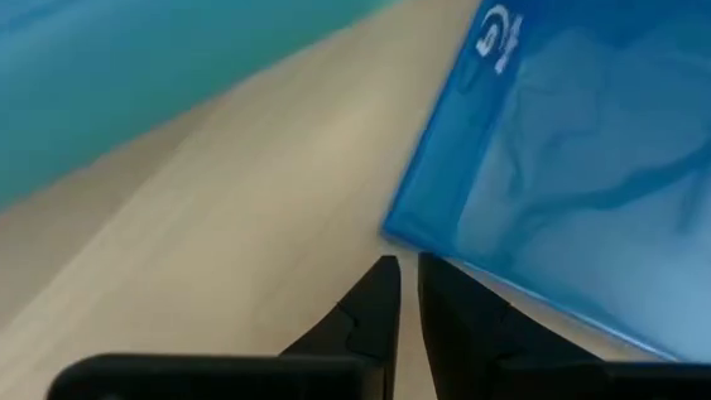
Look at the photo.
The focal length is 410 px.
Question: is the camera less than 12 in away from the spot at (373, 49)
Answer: yes

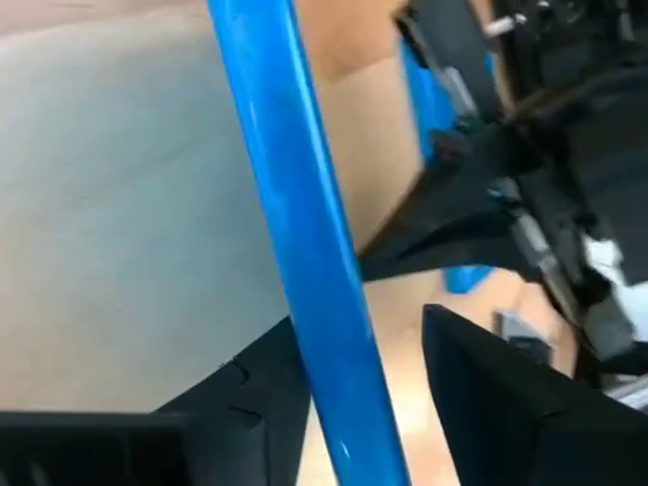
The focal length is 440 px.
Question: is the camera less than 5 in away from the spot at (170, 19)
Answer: no

